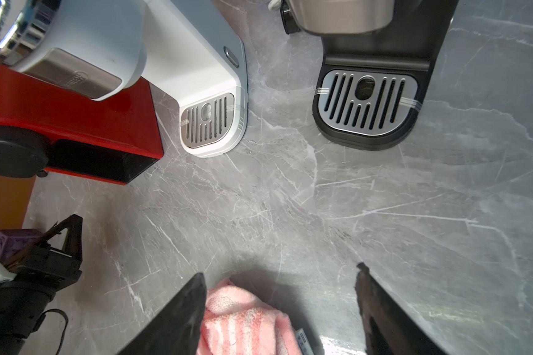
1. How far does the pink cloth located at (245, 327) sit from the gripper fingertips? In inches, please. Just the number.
6.1
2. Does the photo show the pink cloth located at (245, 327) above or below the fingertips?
below
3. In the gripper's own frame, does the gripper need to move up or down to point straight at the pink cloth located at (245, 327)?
down
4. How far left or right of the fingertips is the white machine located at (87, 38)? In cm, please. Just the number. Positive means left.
14.6
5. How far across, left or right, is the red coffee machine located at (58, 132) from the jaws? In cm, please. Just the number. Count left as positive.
27.2
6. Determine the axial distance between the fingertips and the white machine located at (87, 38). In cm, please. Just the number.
11.4
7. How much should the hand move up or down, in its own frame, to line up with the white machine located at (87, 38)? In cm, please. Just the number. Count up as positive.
9.8
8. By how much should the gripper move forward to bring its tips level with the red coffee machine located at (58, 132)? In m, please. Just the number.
0.177
